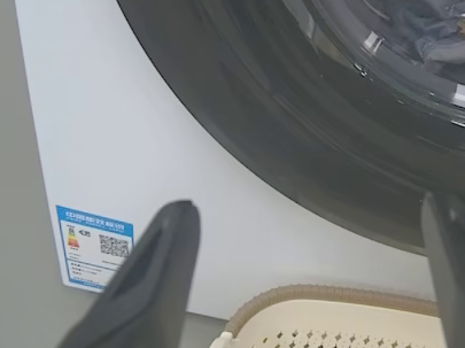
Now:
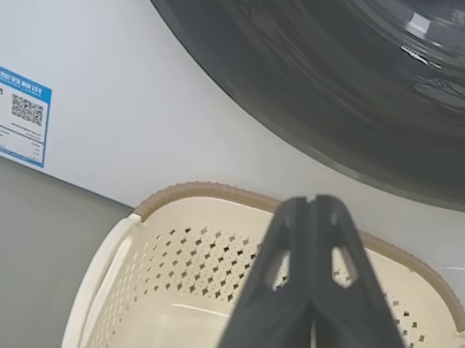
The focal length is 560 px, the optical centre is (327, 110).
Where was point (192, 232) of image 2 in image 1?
[284, 336]
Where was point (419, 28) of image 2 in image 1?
[464, 97]
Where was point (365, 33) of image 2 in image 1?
[411, 114]
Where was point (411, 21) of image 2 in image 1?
[455, 93]
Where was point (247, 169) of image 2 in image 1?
[329, 265]
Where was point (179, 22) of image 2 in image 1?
[233, 141]
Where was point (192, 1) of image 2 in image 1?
[241, 121]
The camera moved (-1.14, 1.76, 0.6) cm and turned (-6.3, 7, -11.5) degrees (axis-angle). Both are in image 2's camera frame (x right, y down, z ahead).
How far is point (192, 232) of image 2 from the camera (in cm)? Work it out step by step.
Same point in image 1: (284, 336)
Lens distortion: small
Corrected for the turn = (284, 336) rotated by (6.3, -7, 11.5) degrees = (180, 252)
Shift in y = 252 - 232 = 20 px
Pixels from centre = 252 - 110 = 142 px
Depth = (focal length × move down - pixels from centre × move ahead) / shift = (560 × 1.76 - 142 × 0.6) / 20 = (985.6 - 85.2) / 20 = 900.4 / 20 = 45.0 cm
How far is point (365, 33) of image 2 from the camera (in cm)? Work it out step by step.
Same point in image 1: (411, 114)
Lens distortion: small
Corrected for the turn = (411, 114) rotated by (6.3, -7, 11.5) degrees = (346, 63)
Shift in y = 63 - 33 = 30 px
Pixels from centre = 63 - 110 = -47 px
Depth = (focal length × move down - pixels from centre × move ahead) / shift = (560 × 1.76 - (-47) × 0.6) / 30 = (985.6 - (-28.2)) / 30 = 1013.8 / 30 = 33.8 cm
